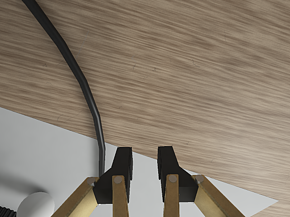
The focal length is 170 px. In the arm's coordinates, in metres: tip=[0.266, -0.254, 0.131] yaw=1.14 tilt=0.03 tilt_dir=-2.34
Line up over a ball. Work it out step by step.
Ball: at (36, 205)
Spot straight below the gripper: (145, 120)
Error right in the picture ~ -0.127 m
Error up in the picture ~ -0.105 m
Picture right, in the arm's axes = (cos(yaw), sin(yaw)) = (cos(1.14), sin(1.14)) = (0.418, 0.909)
Picture up, in the arm's axes = (-sin(yaw), cos(yaw)) = (-0.909, 0.418)
Move = error right * picture right + error up * picture up = -0.127 * (0.418, 0.909) + (-0.105) * (-0.909, 0.418) = (0.042, -0.159) m
Target = tip + move = (0.266, -0.254) + (0.042, -0.159) = (0.308, -0.413) m
Distance to move = sqrt(0.042**2 + (-0.159)**2) = 0.164 m
Lined up to begin with (within 0.02 m)? 0.164 >= 0.02, so no
